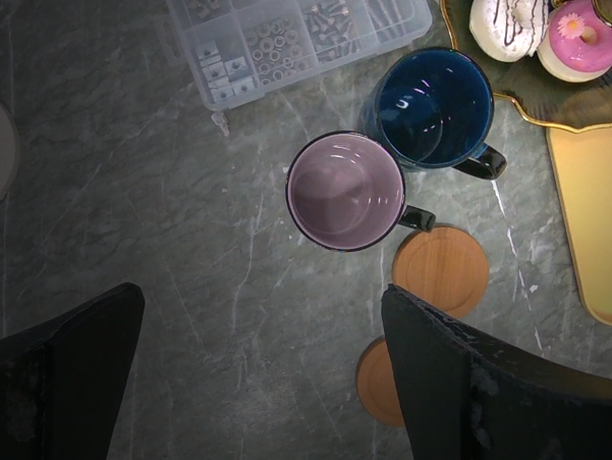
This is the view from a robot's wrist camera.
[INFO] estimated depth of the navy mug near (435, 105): 15.9 in
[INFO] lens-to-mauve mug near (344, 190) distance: 16.2 in
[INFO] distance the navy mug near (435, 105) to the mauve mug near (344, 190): 4.3 in
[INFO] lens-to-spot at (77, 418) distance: 3.8 in
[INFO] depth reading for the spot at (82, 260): 15.6 in
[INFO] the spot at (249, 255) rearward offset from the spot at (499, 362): 12.8 in
